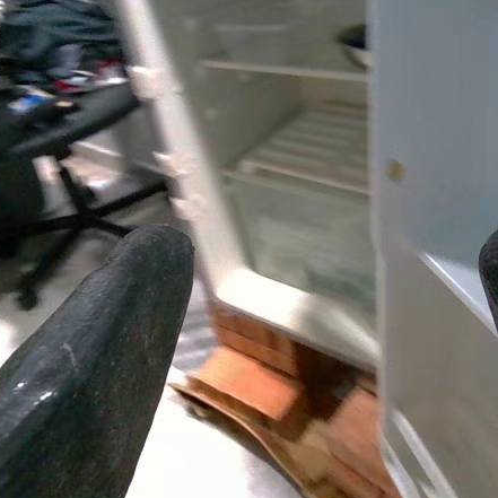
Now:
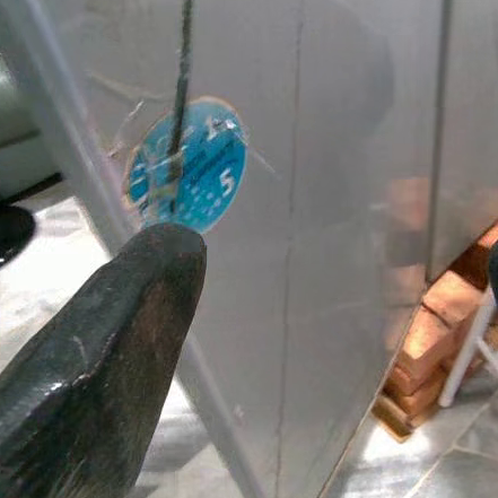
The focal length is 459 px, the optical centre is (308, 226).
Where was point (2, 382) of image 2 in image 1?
on the gripper
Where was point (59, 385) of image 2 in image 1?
on the gripper
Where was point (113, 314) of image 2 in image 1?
on the gripper
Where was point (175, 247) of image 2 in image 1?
on the gripper
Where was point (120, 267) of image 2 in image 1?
on the gripper
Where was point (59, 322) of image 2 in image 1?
on the gripper
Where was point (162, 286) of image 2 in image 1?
on the gripper
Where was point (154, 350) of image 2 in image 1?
on the gripper
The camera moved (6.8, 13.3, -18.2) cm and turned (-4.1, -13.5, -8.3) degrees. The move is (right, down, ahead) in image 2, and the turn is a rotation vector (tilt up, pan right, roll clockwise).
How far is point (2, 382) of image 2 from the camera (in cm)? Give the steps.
Match in image 1: it moves with the camera, so can't triangulate
Depth by eye: about 5.6 cm
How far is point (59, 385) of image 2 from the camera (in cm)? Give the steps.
Match in image 1: it moves with the camera, so can't triangulate
Depth by eye: about 5.5 cm
